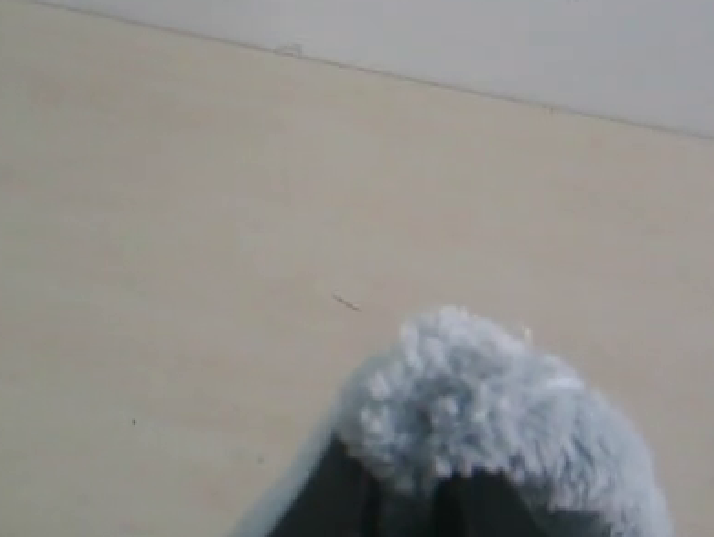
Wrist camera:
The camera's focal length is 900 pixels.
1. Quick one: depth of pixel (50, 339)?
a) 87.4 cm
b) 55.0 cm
b
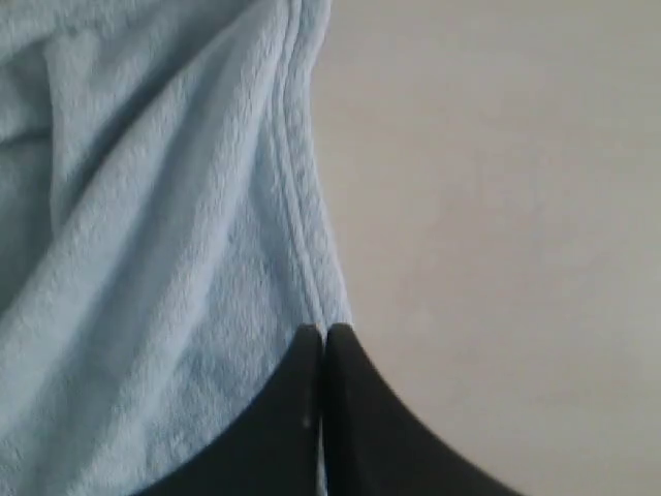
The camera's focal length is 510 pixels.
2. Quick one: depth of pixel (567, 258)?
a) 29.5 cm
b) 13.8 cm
a
